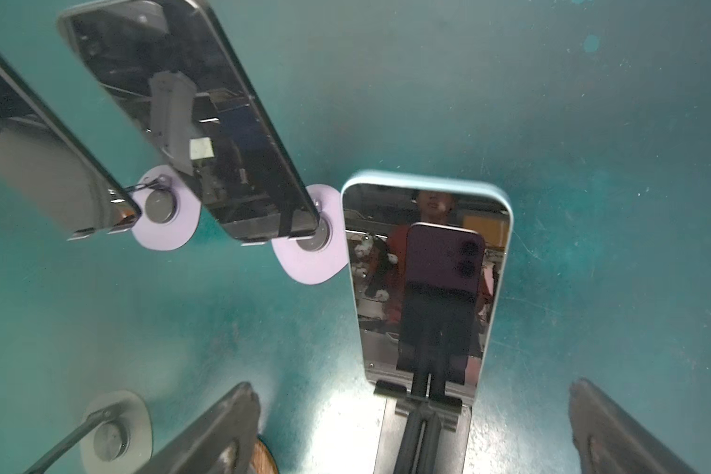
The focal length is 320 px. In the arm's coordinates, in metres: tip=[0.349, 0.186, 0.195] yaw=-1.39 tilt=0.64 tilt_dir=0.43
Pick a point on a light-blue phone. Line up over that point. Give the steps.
Light-blue phone: pixel (427, 277)
Going straight down, the gripper lands at: (428, 346)
Gap right in the picture ≈ 0.004 m
Gap up in the picture ≈ 0.037 m
Picture right, in the arm's axes = (cos(yaw), sin(yaw)) = (cos(-1.39), sin(-1.39)) = (0.180, -0.984)
Picture up, in the arm's axes = (-sin(yaw), cos(yaw)) = (0.984, 0.180)
Move = gap right × picture right + gap up × picture up = 0.004 × (0.180, -0.984) + 0.037 × (0.984, 0.180) = (0.037, 0.003) m
Goal = tip + move = (0.349, 0.186) + (0.037, 0.003) = (0.386, 0.189) m
Length of the move = √(0.037² + 0.003²) = 0.037 m
Lined up already (within 0.02 m)? 0.037 ≥ 0.02, so no
